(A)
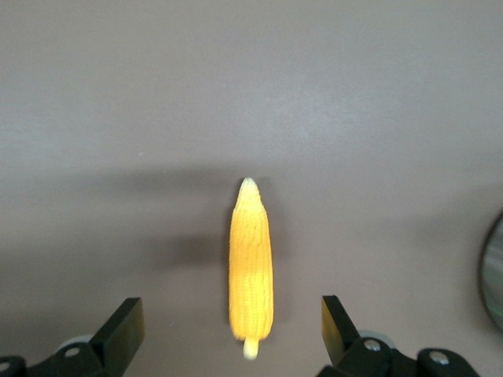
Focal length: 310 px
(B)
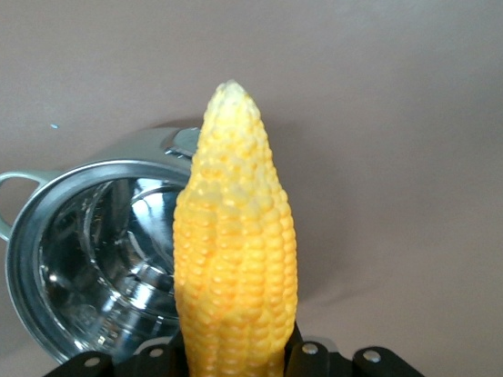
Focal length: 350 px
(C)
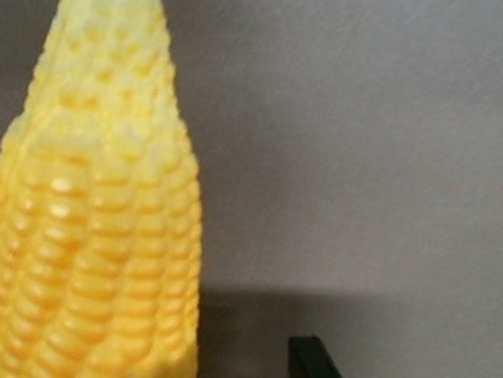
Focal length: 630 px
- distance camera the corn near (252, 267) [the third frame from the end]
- 0.313 meters.
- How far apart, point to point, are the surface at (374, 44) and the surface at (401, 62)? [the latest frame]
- 0.007 meters.
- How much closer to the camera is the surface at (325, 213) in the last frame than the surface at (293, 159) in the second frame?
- 0.233 meters.
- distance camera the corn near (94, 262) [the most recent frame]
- 0.106 meters.
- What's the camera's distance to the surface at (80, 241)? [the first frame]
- 0.355 meters.
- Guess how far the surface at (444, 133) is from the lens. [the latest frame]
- 0.145 meters.
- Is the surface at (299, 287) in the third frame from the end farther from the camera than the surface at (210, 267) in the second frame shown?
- Yep.
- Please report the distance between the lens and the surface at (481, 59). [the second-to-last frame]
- 0.331 meters.
